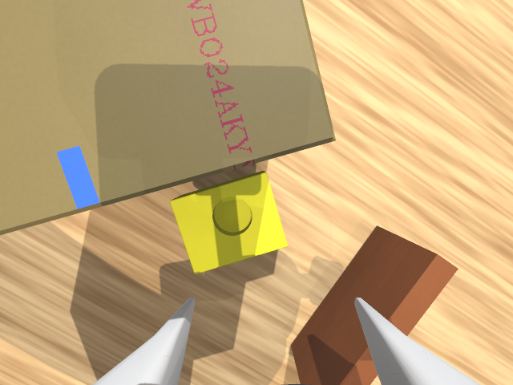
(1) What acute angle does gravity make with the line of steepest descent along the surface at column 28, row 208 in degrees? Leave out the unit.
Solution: 90
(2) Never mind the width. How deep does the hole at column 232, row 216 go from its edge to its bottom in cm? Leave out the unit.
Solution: 1
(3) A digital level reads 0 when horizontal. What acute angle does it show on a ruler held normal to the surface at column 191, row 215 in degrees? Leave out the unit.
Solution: 90
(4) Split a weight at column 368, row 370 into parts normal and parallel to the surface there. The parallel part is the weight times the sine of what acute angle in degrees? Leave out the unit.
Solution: 0
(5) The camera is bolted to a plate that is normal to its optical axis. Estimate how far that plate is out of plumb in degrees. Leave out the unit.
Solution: 83
